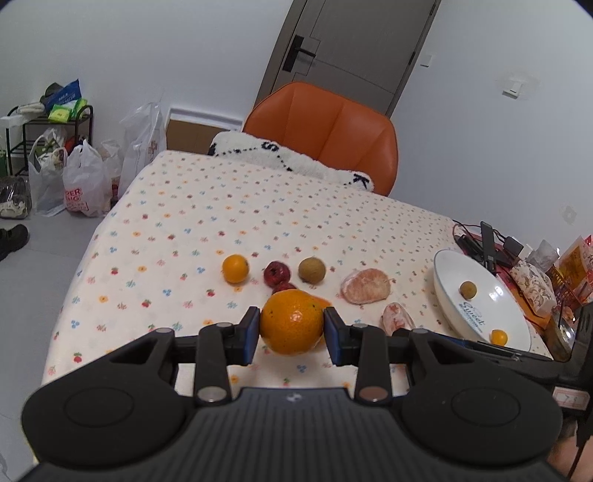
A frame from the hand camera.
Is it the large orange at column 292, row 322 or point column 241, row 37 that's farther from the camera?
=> Point column 241, row 37.
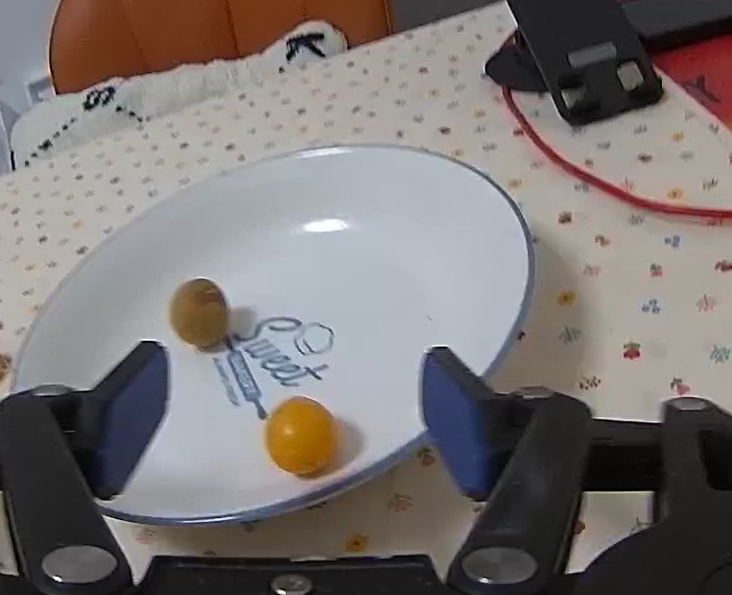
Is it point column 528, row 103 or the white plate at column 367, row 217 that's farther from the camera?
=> Point column 528, row 103.
